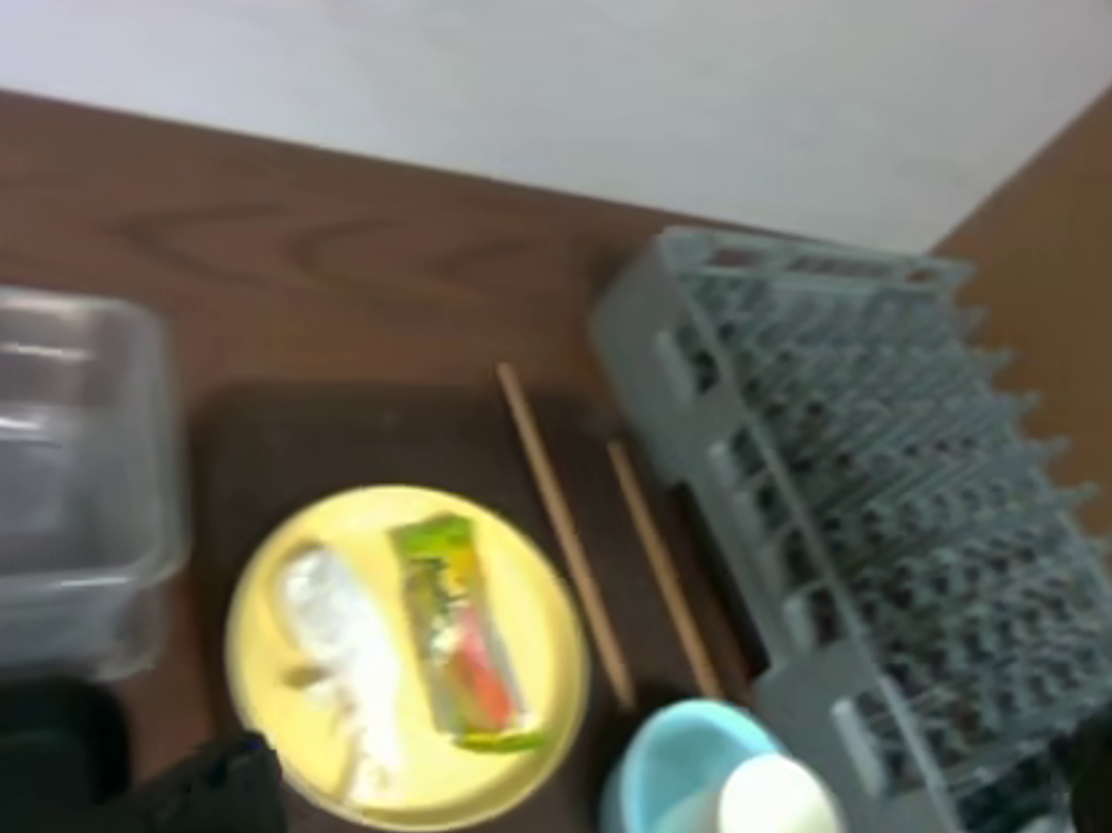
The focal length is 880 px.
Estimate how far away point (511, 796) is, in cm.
43.9
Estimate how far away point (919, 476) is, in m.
0.780
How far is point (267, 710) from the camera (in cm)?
40.5
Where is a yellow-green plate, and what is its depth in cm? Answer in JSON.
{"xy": [463, 785], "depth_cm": 44.2}
